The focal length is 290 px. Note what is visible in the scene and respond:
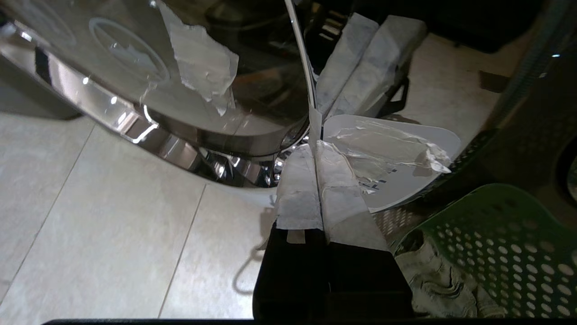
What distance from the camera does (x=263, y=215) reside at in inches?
29.18

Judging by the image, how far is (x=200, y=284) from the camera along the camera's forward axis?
2.225ft

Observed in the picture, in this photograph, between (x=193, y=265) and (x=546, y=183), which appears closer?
(x=546, y=183)

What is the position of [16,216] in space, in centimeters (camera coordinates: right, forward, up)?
(-66.9, 71.5, -12.9)

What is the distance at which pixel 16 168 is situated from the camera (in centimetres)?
75.1

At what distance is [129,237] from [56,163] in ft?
0.942

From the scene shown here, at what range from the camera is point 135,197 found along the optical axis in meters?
0.738

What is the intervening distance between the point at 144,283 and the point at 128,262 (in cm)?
6.1

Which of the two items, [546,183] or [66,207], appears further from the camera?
[66,207]

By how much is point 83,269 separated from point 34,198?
0.229 metres

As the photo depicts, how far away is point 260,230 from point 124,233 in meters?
0.328

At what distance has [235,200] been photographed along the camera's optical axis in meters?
0.750

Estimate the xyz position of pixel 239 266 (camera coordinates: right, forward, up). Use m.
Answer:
(-0.122, 0.695, -0.243)

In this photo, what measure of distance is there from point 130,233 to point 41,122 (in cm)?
40.6

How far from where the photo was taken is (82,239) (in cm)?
70.0

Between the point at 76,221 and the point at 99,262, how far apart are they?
0.119 meters

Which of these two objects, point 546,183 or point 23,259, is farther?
point 23,259

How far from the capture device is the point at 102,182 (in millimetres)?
747

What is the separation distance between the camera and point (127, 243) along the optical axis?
0.701 metres

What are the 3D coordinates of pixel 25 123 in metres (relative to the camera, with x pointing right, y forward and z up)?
(-0.715, 0.789, 0.109)

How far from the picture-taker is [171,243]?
0.706 meters
